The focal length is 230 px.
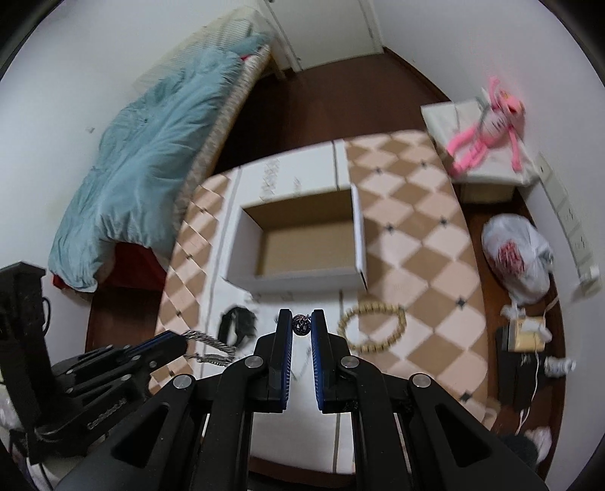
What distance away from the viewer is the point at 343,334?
282 mm

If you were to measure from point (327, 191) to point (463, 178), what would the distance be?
558 millimetres

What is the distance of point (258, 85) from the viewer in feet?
6.443

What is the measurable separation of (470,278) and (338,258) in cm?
19.1

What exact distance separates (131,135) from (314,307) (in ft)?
6.078

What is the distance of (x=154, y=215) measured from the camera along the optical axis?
0.482 m

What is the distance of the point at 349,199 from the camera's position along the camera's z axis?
0.315 meters

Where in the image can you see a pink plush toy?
[488,125]

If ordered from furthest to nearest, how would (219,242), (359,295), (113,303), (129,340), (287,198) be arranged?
(113,303), (129,340), (219,242), (287,198), (359,295)

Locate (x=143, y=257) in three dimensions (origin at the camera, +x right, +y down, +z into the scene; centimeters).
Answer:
(-47.1, 0.2, 58.3)

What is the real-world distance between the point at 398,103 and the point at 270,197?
124.4 centimetres

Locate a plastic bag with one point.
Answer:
[518, 257]

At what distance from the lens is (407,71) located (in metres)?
1.257

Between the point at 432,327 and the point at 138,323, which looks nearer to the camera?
the point at 432,327

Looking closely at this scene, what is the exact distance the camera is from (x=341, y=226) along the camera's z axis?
349 mm

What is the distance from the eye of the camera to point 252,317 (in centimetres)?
33.8

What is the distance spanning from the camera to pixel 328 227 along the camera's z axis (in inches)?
14.11

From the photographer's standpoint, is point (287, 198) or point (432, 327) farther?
point (287, 198)

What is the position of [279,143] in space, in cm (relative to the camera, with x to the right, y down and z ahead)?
(-12.7, -68.0, 127.9)
